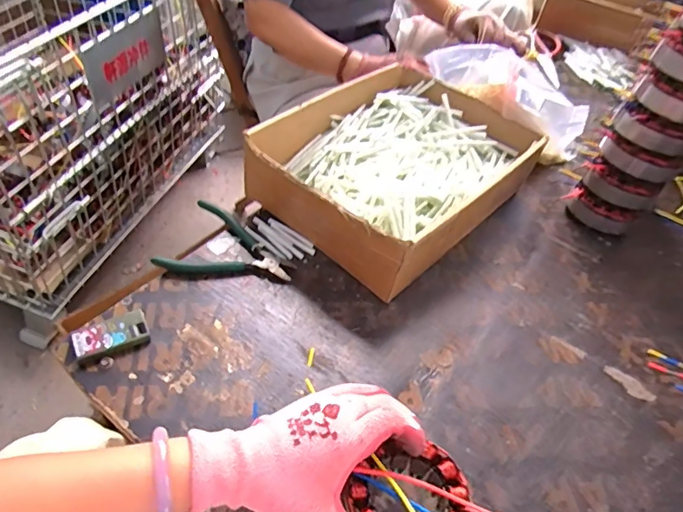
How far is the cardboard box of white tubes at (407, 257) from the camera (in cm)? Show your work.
Edge pixels: (259, 123), (438, 260)
True span ≈ 28.8 cm
Span in the image = sqrt((438 - 259)^2 + (260 - 123)^2) = 225 px
Focal length ≈ 500 px
Depth = focal length * true span / span in the image = 500 * 28.8 / 225 = 64.0 cm
